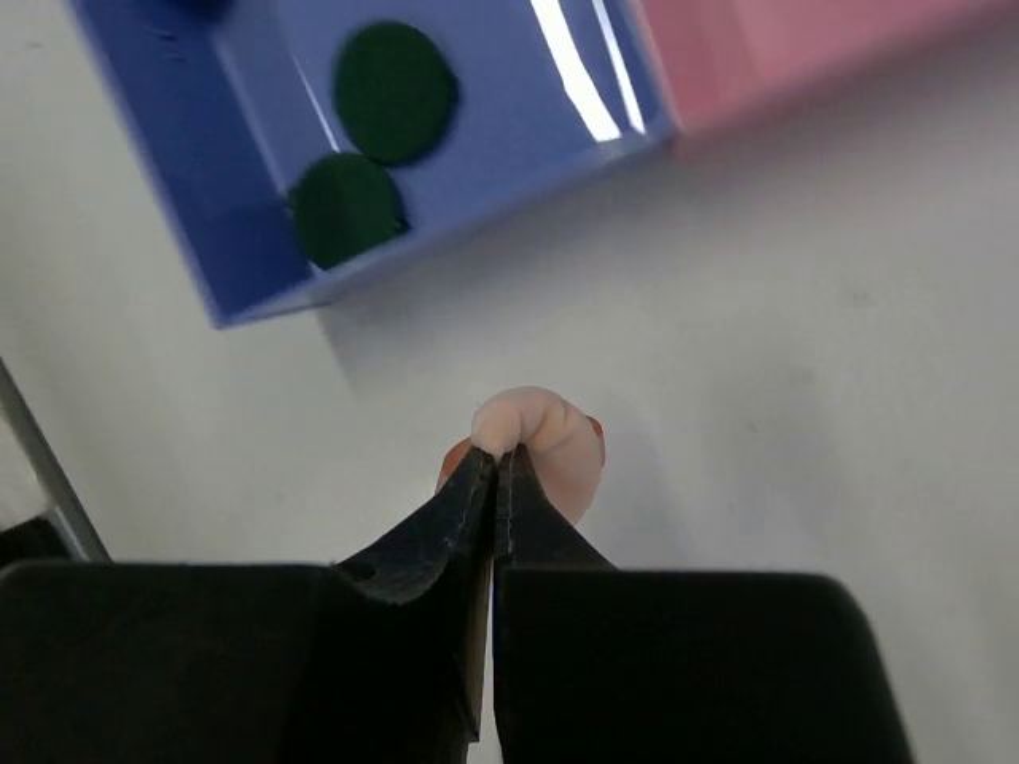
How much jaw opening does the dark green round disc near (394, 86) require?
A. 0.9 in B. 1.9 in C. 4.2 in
B
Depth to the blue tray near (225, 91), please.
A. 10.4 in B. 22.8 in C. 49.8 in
A
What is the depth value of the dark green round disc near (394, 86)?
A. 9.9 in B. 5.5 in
A
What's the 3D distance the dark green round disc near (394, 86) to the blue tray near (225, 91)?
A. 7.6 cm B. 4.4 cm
A
